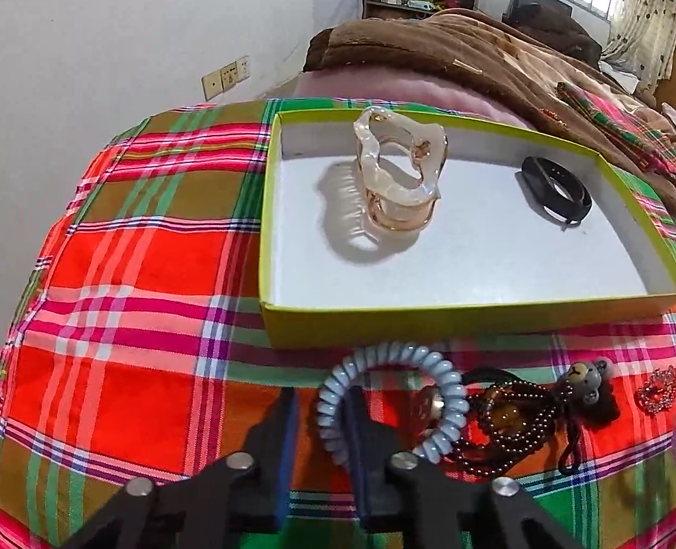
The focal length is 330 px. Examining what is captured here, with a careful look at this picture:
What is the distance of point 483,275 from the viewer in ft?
0.528

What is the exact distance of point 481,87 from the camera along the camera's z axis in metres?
0.353

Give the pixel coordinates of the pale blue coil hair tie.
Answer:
(391,405)

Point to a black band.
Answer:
[554, 196]

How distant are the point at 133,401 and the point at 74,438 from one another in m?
0.037

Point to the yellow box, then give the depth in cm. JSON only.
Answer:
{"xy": [460, 313], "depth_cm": 11.4}

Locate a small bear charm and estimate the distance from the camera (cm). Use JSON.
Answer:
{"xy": [586, 380], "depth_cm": 11.2}

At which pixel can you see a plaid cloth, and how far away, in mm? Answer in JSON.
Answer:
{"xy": [124, 329], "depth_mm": 129}

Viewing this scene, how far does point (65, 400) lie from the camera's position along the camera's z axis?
105 mm

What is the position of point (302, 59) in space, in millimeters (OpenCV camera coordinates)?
(-153, -1050, 1355)

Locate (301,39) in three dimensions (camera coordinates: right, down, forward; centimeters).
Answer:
(-14.8, -112.1, 126.8)

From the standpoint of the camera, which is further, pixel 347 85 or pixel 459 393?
pixel 347 85

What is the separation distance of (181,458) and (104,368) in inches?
2.20

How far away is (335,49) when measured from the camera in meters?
0.382

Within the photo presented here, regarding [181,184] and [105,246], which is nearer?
[105,246]

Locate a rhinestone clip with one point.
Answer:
(657,396)

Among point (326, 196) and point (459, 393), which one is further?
point (326, 196)

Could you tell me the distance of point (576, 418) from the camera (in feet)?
0.357

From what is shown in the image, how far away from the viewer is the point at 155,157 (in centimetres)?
21.8

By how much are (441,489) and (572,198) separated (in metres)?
0.252

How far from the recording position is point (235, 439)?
10.9 cm

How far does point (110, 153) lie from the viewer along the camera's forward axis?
0.228m

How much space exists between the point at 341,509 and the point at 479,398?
70 mm
